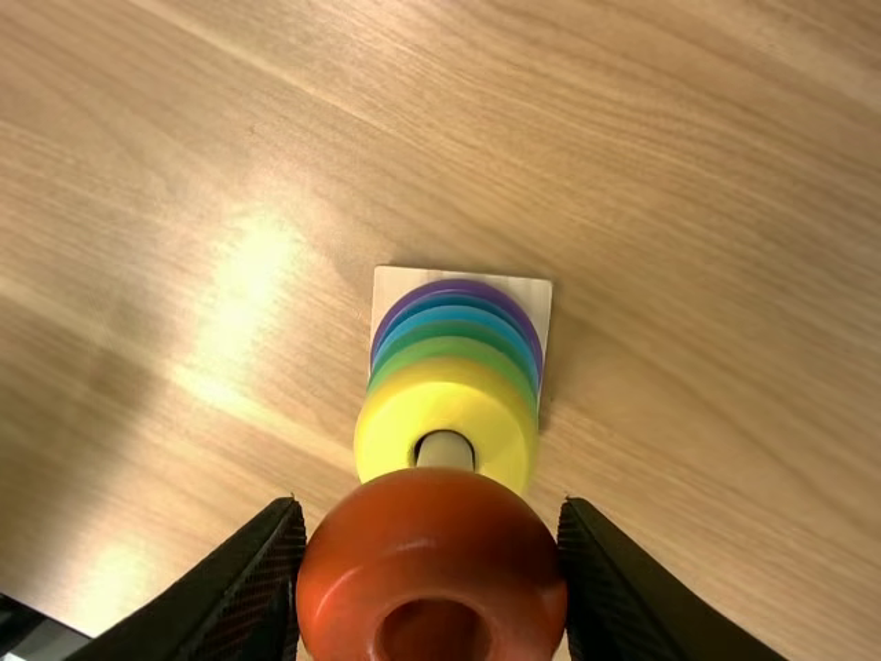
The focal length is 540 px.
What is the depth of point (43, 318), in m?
0.286
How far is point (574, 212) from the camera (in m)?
0.258
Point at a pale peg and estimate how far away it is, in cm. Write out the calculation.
Position in the image: (446, 452)
Edges: (418, 447), (474, 452)
Size in pixels = sqrt((474 - 418)^2 + (452 - 447)^2) = 56 px
Real size ≈ 1.5 cm
Distance = focal length * real size / size in pixels = 540 * 1.5 / 56 = 14.5 cm
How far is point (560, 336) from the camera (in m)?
0.270
